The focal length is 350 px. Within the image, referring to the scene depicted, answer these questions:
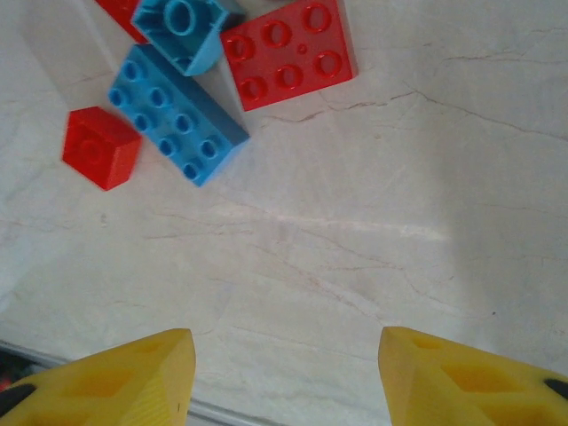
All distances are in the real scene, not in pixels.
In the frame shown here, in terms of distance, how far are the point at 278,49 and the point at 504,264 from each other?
13.9cm

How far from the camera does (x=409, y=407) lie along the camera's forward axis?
0.073m

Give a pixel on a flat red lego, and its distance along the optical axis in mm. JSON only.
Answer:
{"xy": [288, 53], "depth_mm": 132}

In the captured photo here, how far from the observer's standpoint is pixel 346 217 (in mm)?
176

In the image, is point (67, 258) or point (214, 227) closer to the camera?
point (214, 227)

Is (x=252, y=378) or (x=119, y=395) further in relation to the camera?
(x=252, y=378)

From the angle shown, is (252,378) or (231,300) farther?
(252,378)

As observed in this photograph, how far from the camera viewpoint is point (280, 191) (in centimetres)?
18.1

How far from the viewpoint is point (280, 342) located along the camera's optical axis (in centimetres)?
23.0

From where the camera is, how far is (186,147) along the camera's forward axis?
165 mm

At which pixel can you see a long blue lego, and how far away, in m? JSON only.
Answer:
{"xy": [177, 115], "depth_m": 0.155}

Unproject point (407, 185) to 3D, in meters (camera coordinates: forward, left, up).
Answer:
(0.159, -0.058, 0.013)

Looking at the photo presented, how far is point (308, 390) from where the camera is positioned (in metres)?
0.242

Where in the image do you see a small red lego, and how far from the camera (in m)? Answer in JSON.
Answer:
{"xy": [100, 146], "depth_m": 0.178}

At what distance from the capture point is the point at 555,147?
134 mm

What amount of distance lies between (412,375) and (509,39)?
0.405 feet

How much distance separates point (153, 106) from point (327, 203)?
0.095m

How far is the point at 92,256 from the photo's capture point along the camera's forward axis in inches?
10.04

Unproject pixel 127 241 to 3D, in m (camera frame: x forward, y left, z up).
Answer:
(0.236, 0.104, -0.019)
